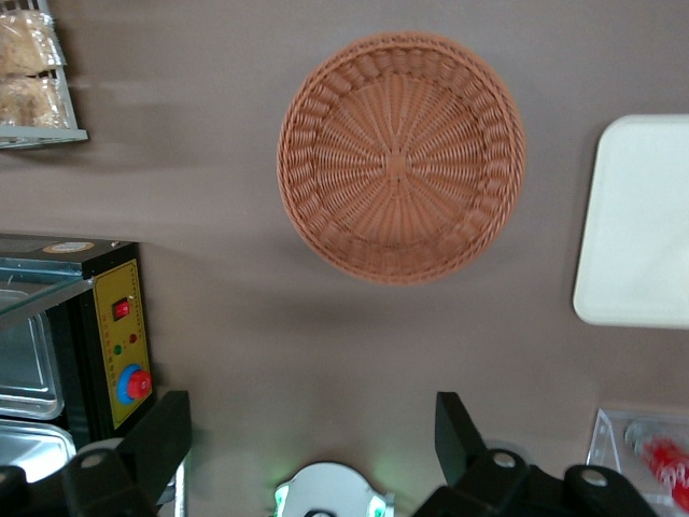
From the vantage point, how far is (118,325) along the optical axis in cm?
58.3

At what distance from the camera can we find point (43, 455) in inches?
24.27

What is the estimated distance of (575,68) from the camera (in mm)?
494

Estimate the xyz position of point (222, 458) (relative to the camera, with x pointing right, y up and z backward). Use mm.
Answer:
(-218, -337, -723)

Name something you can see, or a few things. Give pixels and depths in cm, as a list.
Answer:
- basket (401, 157): 53.3 cm
- tray (640, 226): 53.3 cm

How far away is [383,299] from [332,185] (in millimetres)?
179

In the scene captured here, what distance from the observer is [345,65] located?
0.478 m

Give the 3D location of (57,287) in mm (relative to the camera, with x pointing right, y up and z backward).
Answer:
(-338, -27, -483)

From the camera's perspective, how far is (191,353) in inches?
26.41

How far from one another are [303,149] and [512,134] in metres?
0.251

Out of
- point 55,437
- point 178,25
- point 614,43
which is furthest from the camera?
point 55,437

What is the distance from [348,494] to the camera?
64.2cm

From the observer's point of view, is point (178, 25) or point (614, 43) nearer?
point (614, 43)

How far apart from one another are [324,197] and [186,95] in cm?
23.1

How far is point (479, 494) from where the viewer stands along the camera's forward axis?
8.9 centimetres

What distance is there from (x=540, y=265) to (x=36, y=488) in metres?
0.575

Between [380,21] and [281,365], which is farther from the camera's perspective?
[281,365]

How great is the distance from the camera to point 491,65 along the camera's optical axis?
19.84 inches
